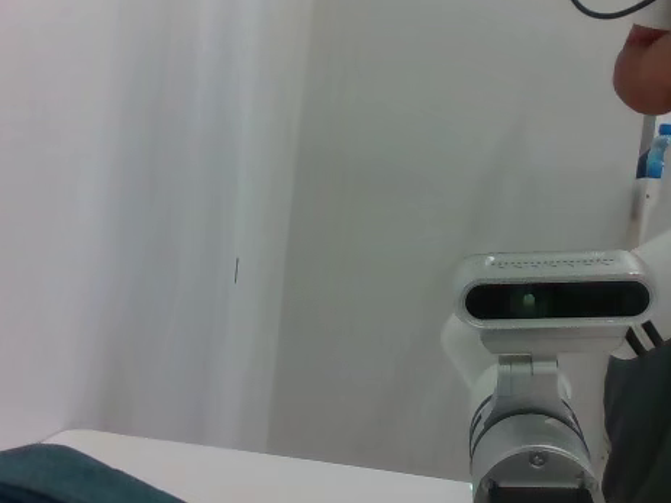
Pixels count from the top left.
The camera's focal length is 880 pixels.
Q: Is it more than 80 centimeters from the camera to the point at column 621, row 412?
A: Yes.
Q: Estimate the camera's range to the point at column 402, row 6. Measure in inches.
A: Approx. 72.8 inches.
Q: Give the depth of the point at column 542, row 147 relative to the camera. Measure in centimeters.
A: Approx. 185.1 centimeters.
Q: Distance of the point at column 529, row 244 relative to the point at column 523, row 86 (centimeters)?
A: Approx. 33.2 centimeters.
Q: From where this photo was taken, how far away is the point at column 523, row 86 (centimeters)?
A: Approx. 184.7 centimeters.
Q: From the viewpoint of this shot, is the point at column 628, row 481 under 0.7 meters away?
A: No.
